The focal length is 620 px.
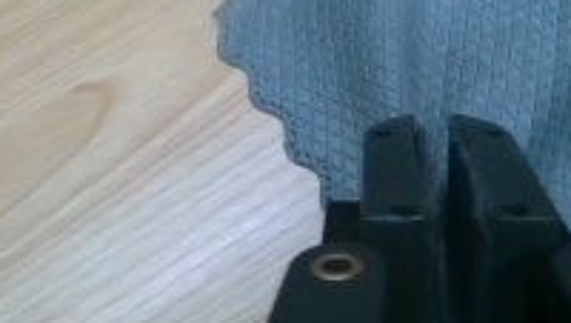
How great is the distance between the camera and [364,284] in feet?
0.213

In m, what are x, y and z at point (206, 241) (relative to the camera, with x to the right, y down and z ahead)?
(-0.014, 0.015, 0.118)

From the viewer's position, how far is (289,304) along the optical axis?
64mm

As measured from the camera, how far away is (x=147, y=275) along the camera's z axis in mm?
118

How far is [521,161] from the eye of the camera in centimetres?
8.2

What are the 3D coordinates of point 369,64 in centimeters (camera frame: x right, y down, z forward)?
(1.5, -1.7, 10.5)

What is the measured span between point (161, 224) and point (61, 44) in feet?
0.161

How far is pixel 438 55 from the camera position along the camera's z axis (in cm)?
10.2

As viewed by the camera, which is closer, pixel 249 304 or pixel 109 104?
pixel 249 304

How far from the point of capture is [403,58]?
10.3 cm

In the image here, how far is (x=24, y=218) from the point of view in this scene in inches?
5.05

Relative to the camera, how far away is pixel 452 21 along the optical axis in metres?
0.105

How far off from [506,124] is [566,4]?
0.025 m

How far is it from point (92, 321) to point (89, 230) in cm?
1.7

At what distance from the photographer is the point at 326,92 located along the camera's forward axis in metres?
0.110

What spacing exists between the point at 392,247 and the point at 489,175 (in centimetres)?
1.8

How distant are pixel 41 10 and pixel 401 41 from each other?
0.279 feet

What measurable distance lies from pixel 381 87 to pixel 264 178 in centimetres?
3.1

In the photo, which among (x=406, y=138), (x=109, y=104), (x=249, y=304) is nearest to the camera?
(x=406, y=138)

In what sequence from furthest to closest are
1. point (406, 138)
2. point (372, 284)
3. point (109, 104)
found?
point (109, 104)
point (406, 138)
point (372, 284)

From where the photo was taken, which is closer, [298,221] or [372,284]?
[372,284]

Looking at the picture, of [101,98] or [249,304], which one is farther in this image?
[101,98]

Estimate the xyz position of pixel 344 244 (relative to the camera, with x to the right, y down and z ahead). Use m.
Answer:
(0.007, 0.010, 0.072)
